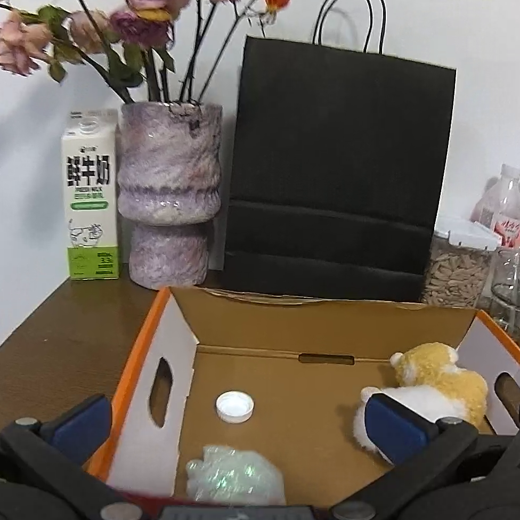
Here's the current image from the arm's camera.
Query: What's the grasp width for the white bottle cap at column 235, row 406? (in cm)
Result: It's about 3.2 cm across.
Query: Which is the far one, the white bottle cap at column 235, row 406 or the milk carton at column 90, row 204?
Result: It's the milk carton.
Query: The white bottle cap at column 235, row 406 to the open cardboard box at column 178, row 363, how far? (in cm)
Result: roughly 6.1 cm
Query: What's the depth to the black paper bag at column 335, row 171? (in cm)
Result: 44.0 cm or so.
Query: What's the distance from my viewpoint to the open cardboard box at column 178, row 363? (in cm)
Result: 33.6 cm from the camera.
